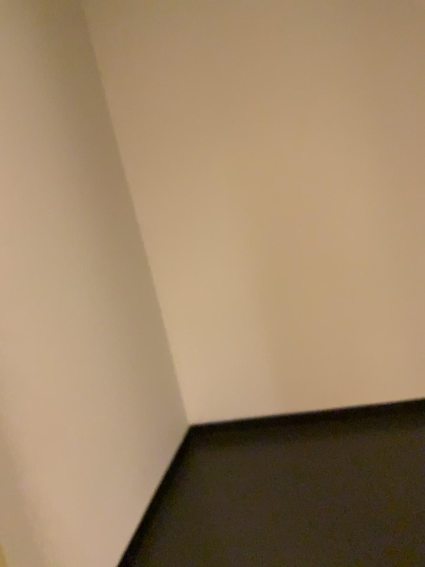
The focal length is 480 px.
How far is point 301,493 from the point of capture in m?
2.44

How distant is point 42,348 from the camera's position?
6.29ft

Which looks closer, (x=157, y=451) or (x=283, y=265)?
(x=157, y=451)

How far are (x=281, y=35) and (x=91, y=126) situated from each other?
123 cm

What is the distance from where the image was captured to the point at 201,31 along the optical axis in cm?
289

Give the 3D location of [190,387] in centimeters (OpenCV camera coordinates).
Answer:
(-15, 76, 333)

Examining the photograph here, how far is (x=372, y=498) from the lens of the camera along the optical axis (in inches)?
90.3

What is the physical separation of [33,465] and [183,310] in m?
1.65

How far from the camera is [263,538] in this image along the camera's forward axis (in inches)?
86.1

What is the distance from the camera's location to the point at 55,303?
6.83 feet

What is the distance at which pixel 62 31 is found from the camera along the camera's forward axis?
266 cm

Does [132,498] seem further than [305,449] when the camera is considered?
No

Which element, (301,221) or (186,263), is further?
(186,263)

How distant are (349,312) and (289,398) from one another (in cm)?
71

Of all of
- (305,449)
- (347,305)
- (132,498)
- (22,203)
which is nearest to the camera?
(22,203)

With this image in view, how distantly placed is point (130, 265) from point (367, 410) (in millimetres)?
1774

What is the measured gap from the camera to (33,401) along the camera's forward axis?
1796mm

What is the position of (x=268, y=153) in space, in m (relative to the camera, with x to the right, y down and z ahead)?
(0.34, -0.76, 2.94)

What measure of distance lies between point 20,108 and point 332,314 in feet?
6.88

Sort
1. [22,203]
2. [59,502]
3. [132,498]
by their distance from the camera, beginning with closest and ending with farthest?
[59,502]
[22,203]
[132,498]

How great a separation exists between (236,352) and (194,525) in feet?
3.74

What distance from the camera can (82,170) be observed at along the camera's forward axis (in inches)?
102

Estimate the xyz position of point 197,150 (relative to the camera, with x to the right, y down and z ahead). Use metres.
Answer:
(-0.09, -0.80, 3.03)
